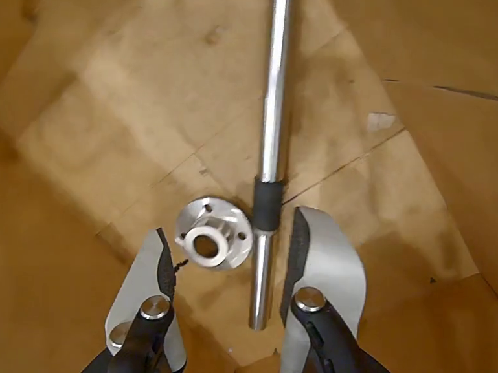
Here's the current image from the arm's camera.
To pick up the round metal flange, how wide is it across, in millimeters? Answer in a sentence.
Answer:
That'd be about 56 millimeters.
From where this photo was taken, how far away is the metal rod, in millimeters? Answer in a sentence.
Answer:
I'd say 163 millimeters.
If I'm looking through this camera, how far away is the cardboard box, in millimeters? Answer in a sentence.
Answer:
The cardboard box sits about 182 millimeters away.
